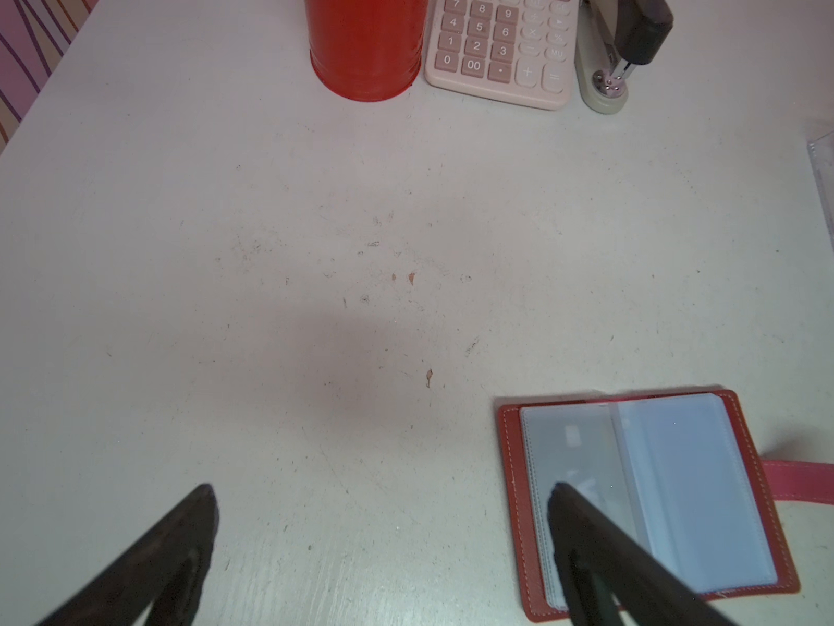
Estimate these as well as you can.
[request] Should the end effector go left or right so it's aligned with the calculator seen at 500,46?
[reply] right
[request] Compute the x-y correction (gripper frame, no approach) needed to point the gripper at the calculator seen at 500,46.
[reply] right 9.4 centimeters, up 13.6 centimeters
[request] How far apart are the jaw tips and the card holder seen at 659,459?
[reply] 20.1 centimeters
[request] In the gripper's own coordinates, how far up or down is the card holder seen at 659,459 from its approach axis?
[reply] down 8.0 centimeters
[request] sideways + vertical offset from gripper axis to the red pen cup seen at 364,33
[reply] left 1.1 centimeters, up 13.5 centimeters
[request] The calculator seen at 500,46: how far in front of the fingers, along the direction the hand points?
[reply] 27.4 centimeters
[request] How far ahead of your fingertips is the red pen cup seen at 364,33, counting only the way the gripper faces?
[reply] 22.0 centimeters
